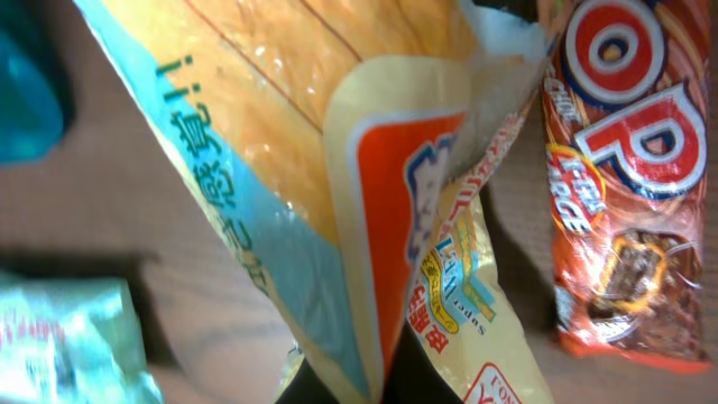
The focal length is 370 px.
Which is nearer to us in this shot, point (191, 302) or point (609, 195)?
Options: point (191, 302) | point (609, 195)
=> point (609, 195)
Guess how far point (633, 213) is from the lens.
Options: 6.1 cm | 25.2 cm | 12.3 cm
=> 12.3 cm
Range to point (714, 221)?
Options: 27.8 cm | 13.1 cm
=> 13.1 cm
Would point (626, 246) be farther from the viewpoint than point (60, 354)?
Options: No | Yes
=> No
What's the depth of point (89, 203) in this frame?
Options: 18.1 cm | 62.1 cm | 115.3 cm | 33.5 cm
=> 18.1 cm
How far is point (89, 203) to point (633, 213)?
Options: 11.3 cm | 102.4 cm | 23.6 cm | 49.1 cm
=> 23.6 cm
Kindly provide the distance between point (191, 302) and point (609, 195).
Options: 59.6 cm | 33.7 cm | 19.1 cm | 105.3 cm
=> 19.1 cm
